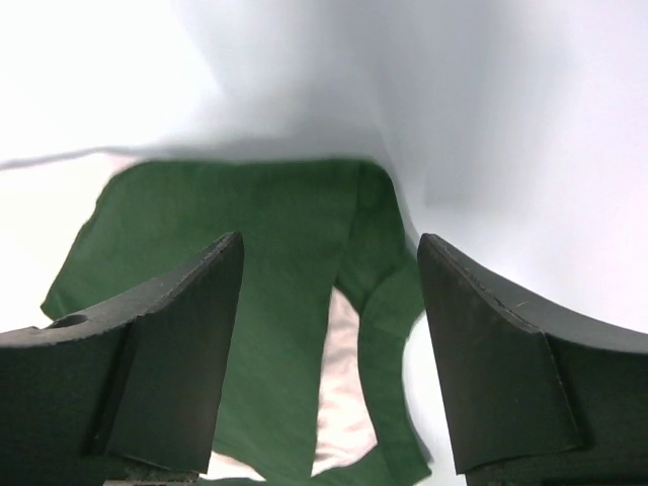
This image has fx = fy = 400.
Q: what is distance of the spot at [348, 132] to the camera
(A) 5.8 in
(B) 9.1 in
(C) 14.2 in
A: A
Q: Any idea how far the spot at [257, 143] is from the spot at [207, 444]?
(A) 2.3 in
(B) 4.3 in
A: B
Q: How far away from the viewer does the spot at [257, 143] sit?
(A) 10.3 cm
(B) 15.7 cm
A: B
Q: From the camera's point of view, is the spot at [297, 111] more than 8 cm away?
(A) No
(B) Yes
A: B
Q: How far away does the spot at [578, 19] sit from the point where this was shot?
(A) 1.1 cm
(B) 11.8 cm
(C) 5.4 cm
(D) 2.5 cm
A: B
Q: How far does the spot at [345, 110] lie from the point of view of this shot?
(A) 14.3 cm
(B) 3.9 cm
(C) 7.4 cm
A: A
